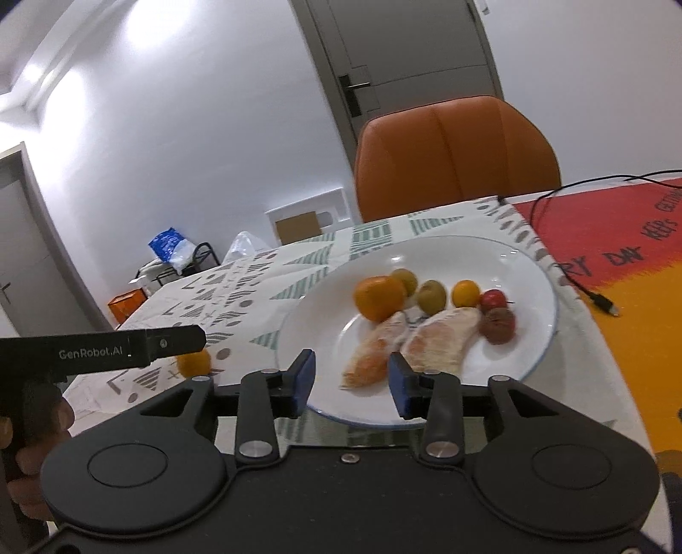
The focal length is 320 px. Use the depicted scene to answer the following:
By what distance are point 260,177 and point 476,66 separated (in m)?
1.319

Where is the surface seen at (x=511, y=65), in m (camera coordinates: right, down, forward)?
(0.733, -0.981, 1.060)

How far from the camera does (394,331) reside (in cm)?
22.6

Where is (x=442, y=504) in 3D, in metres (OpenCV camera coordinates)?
(0.015, 0.037, 0.042)

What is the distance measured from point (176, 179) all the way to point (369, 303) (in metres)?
1.936

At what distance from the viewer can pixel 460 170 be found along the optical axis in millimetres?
681

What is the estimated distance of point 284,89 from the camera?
4.638 feet

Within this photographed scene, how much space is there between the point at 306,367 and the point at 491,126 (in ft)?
2.389

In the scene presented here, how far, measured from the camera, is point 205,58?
1.316m

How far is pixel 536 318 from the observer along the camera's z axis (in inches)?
7.09

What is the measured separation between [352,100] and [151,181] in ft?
4.514

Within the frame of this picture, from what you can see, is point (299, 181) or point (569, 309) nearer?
point (569, 309)

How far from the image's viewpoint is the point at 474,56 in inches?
47.80

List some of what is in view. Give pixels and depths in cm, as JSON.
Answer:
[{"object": "plate", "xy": [529, 273], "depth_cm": 21.2}]

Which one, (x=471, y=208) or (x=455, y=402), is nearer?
(x=455, y=402)

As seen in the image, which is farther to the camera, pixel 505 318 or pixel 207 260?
pixel 207 260

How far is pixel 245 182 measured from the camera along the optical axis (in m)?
1.690

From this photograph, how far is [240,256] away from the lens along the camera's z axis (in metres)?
1.688
